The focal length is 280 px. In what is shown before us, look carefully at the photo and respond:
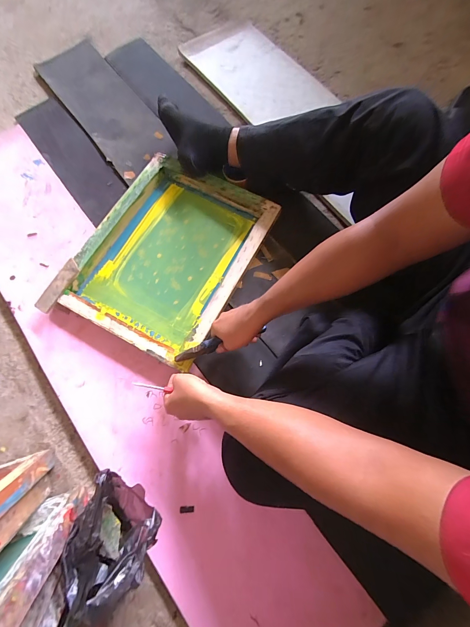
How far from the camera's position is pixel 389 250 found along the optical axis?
0.37 m

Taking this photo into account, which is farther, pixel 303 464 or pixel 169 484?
pixel 169 484

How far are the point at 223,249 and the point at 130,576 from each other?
61.4 cm

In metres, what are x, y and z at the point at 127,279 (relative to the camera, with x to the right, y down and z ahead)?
(-0.262, -0.082, 0.678)

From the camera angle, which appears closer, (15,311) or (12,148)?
(15,311)

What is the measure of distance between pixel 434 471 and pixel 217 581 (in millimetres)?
442

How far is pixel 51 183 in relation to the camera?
2.472 feet

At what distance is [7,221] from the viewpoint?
28.48 inches

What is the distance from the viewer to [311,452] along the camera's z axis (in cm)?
32.4

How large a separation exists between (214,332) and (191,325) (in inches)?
4.45

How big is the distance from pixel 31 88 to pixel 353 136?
100.2 cm

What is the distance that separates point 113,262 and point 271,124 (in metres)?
0.49

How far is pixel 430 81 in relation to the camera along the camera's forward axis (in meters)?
0.87

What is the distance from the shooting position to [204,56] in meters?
0.88

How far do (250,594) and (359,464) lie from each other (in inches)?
15.04

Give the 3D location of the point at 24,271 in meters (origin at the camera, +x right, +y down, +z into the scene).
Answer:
(-0.510, -0.101, 0.672)

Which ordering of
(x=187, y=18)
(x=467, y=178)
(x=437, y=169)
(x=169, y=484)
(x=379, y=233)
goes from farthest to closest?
1. (x=187, y=18)
2. (x=169, y=484)
3. (x=379, y=233)
4. (x=437, y=169)
5. (x=467, y=178)

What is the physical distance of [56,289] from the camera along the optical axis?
61.7 centimetres

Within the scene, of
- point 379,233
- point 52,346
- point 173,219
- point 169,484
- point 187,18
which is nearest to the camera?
point 379,233

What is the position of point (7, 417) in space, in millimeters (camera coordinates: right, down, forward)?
(-486, 222, 593)

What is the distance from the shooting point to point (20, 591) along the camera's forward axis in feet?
1.14

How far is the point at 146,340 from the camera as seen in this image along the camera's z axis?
0.59 meters

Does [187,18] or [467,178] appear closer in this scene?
[467,178]
